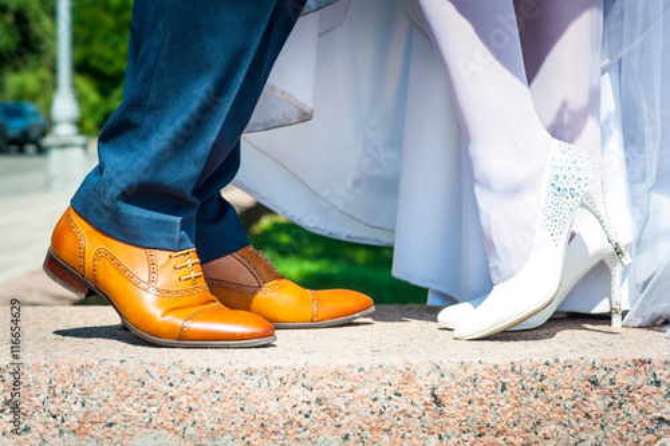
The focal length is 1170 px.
How far is the shoe sole @ (89, 291) from where the picture was taken (meters)?
Answer: 1.46 m, roughly.
What depth does the camera see the white high heel shoe @ (546, 245) at (meters)?
Answer: I'd say 1.46 m.
Could you figure out which of the surface at (253, 186) and the surface at (177, 146) is farther away?
Answer: Farther: the surface at (253, 186)
Report the depth value at the surface at (406, 366). Measure in meters.
Answer: The surface at (406, 366) sits about 1.35 m away.
The surface at (291, 107): less than 0.8 m from camera? Reply YES or NO.
Answer: NO
